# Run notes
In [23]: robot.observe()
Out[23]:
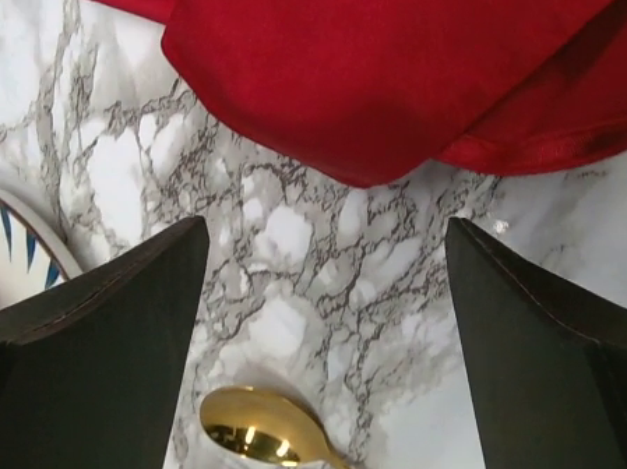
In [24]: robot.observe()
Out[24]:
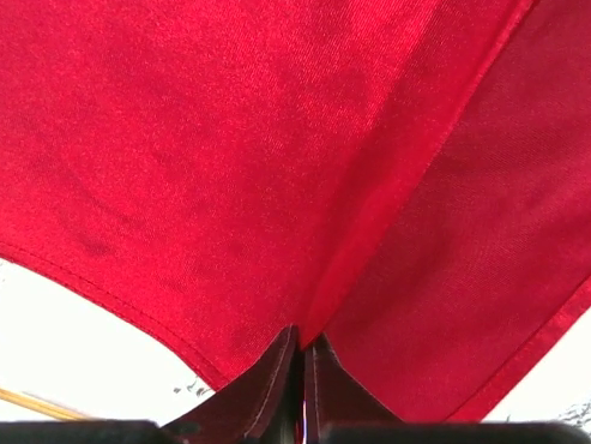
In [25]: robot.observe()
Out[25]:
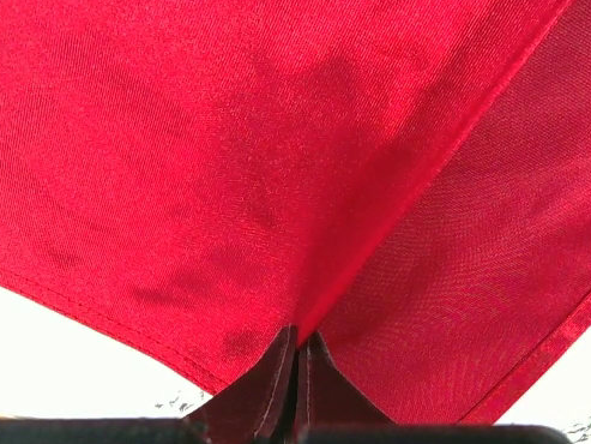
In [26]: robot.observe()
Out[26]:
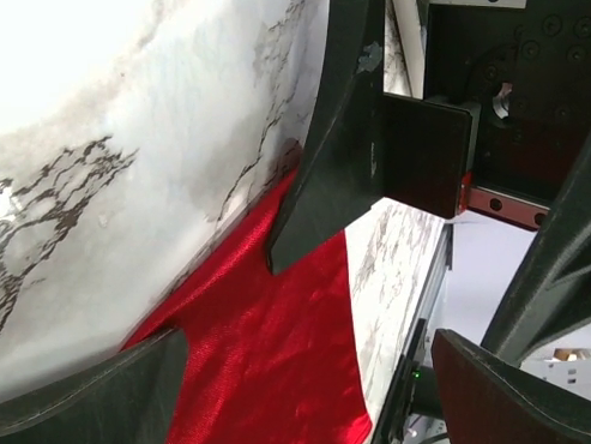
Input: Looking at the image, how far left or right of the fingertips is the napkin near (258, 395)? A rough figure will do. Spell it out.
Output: Left by two centimetres
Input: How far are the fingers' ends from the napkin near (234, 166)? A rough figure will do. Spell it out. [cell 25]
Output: Six centimetres
